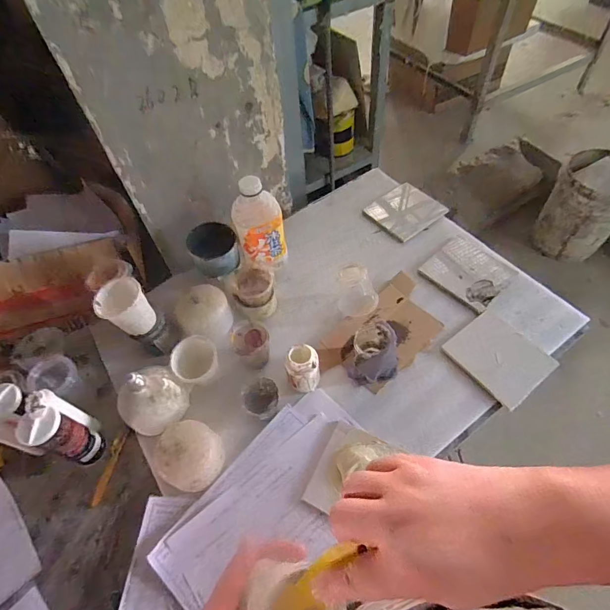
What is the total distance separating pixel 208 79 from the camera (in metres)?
0.647

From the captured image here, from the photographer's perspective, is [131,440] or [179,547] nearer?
[179,547]

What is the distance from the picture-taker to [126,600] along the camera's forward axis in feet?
1.716

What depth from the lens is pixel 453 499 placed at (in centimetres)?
23.2

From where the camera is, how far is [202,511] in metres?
0.579

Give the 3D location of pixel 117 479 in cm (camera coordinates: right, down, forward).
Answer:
(-30.4, 28.3, 62.2)

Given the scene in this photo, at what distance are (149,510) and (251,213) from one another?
1.678 ft

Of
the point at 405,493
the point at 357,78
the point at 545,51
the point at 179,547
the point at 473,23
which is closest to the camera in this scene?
the point at 405,493

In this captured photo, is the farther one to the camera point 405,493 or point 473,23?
point 473,23

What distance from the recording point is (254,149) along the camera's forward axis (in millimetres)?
781

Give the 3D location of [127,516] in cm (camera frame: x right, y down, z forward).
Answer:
(-27.4, 32.8, 59.4)

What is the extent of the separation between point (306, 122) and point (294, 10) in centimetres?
29.4

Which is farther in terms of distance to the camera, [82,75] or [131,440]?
[131,440]

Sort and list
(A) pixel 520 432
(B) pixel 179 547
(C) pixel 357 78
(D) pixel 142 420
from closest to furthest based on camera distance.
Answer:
(B) pixel 179 547 → (D) pixel 142 420 → (A) pixel 520 432 → (C) pixel 357 78

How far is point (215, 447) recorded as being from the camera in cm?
58.9

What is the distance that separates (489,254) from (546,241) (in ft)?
3.366

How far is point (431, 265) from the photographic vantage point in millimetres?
796

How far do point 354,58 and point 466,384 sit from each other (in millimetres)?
1159

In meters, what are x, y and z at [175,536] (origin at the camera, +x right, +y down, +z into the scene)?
(-0.188, 0.336, 0.557)

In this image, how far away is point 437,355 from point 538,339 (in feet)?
0.597

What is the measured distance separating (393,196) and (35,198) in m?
0.864

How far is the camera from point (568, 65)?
151.8cm

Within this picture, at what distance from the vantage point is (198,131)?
0.703 meters
